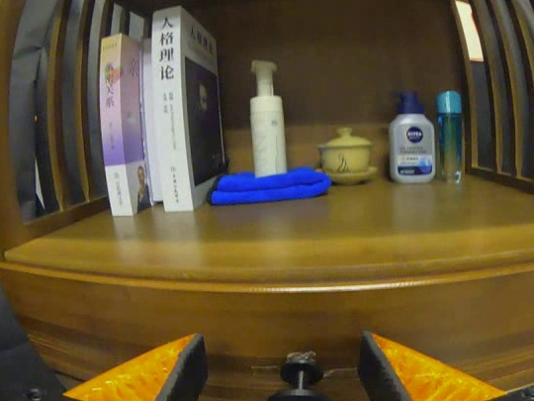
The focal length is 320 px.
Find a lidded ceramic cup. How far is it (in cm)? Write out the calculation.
Position in the image: (346, 156)
Edges: (320, 159), (372, 152)
Size in pixels = sqrt((372 - 320)^2 + (159 - 152)^2) = 52 px
Physical size: about 6.8 cm
Distance = focal length * physical size / size in pixels = 320 * 6.8 / 52 = 41.8 cm
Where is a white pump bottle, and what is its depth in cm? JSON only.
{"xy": [267, 125], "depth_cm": 38.3}
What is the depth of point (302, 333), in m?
0.17
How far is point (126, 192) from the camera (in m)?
0.31
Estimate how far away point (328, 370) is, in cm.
16.8
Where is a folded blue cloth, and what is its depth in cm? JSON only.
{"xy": [271, 187], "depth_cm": 34.7}
